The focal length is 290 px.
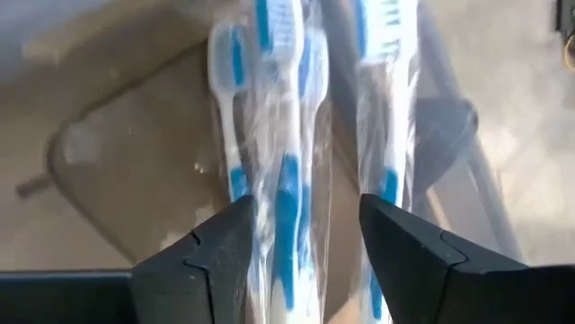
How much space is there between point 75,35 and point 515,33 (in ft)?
7.160

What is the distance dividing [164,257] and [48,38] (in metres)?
0.110

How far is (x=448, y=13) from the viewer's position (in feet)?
4.705

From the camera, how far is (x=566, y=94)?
1910 mm

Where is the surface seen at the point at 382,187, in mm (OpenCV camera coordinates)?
(39, 11, 117)

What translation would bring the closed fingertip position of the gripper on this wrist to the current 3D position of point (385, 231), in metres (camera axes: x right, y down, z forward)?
(0.018, 0.002, -0.025)

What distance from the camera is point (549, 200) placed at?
190.3cm

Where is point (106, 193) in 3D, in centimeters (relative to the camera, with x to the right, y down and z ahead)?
(-7.9, 1.5, 12.9)

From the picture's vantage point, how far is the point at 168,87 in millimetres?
136

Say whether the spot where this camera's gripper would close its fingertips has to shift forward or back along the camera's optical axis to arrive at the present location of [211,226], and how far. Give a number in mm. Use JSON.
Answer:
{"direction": "back", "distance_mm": 31}

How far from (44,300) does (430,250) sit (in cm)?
6.8

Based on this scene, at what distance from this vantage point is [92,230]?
0.128 meters

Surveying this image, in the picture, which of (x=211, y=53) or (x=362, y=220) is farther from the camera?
(x=211, y=53)

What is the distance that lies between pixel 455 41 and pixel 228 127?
1688 millimetres

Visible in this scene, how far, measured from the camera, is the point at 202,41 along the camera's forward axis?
0.141 meters

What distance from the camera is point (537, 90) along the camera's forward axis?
1.778 m

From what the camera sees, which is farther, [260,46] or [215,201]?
[215,201]

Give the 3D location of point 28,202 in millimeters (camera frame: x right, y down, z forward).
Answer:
(-105, 18, 118)

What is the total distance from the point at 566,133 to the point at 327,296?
2571 mm

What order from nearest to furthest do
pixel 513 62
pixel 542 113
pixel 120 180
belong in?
pixel 120 180
pixel 513 62
pixel 542 113

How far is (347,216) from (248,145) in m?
0.079

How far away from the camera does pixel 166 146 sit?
13.8cm

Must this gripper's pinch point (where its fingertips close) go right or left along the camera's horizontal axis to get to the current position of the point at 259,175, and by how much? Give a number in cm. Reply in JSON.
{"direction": "left", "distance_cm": 2.3}

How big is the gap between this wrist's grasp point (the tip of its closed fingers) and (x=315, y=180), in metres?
0.058

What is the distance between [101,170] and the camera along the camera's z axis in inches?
5.01

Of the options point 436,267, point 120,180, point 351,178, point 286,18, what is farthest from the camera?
point 351,178

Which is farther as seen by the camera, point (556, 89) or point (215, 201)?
point (556, 89)
